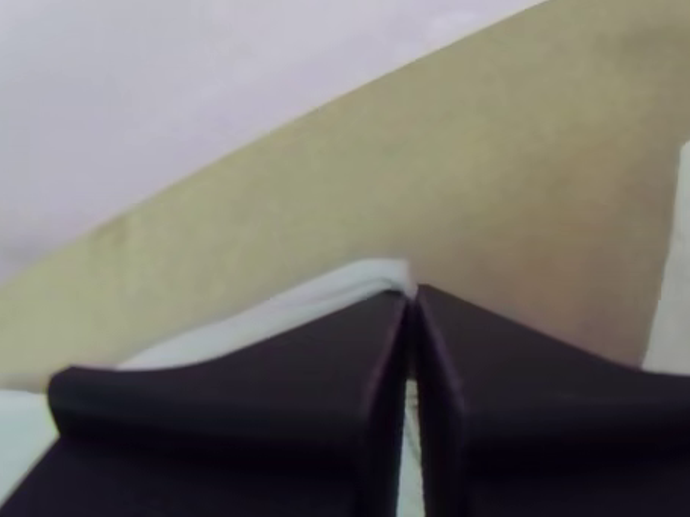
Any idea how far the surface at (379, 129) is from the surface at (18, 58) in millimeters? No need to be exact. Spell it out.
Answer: two hundred eighty-nine millimetres
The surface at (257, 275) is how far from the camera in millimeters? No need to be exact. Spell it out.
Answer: two hundred twenty-six millimetres
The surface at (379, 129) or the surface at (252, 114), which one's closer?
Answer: the surface at (379, 129)
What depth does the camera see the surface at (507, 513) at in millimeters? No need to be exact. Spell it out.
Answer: thirty-eight millimetres
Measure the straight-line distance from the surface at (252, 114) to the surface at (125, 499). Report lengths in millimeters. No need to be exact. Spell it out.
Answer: three hundred eighty millimetres
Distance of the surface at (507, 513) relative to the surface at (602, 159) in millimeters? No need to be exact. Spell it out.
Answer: one hundred fifty millimetres
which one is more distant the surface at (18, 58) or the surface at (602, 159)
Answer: the surface at (18, 58)
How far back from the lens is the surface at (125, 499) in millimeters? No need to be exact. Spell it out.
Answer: thirty-nine millimetres
